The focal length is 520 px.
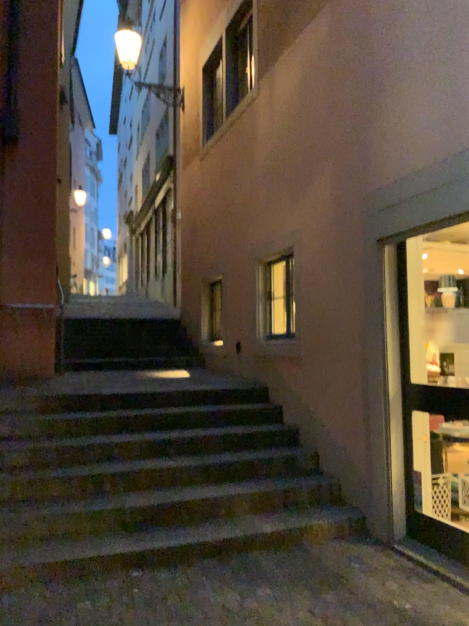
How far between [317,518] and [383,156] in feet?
8.79

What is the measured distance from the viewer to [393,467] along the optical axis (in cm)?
372

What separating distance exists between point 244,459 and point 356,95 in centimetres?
310

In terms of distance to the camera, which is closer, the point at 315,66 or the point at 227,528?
the point at 227,528

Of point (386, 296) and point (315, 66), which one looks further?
point (315, 66)

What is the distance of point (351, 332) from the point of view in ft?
13.6

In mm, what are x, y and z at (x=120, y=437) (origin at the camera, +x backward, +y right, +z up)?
(-4488, -978, -1129)

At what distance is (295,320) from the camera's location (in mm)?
4996

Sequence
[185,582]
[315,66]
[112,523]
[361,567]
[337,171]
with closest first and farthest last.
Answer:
[185,582], [361,567], [112,523], [337,171], [315,66]

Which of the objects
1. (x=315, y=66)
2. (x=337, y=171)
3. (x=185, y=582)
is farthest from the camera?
(x=315, y=66)

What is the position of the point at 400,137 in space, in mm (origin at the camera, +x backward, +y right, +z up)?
(-3594, 1150, 1163)

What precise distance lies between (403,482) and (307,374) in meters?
1.30

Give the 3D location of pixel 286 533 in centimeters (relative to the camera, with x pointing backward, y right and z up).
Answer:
(-368, 37, -160)

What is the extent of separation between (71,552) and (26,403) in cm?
176

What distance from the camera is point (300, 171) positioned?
4.95 m

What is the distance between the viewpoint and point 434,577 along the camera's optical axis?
3.13 m

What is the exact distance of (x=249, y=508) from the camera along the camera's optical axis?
390 centimetres

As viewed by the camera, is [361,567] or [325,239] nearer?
[361,567]

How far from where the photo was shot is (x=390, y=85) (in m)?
3.71

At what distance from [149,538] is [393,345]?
2.15 meters

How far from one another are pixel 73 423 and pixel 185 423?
1.00 metres

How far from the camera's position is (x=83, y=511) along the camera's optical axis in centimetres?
357

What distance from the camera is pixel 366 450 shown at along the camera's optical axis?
389 centimetres
